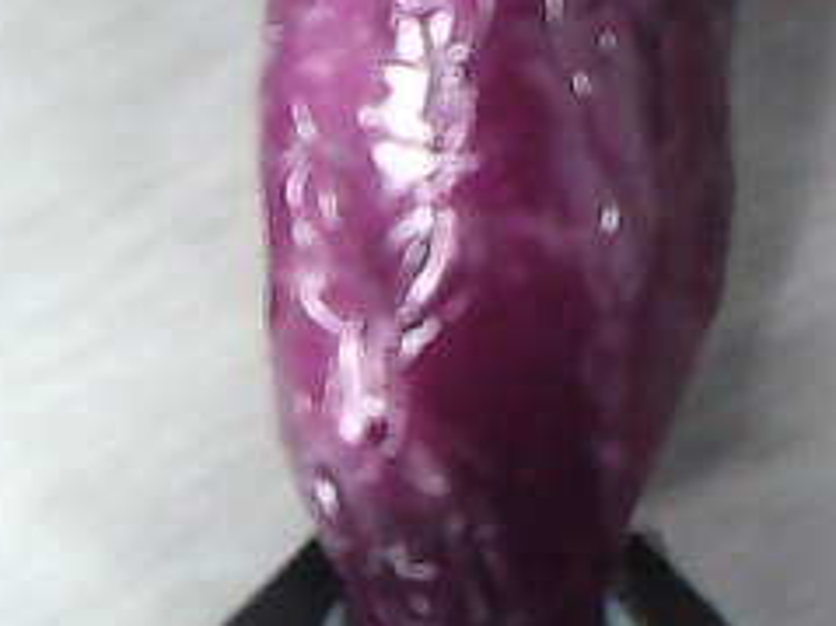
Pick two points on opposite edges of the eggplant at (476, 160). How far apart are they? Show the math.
Real size: about 3.2 cm
Edge pixels: (264, 160), (729, 160)
Apparent size = 729 - 264 = 465 px
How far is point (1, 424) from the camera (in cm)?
14.2
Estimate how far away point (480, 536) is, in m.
0.105
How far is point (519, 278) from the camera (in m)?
0.100
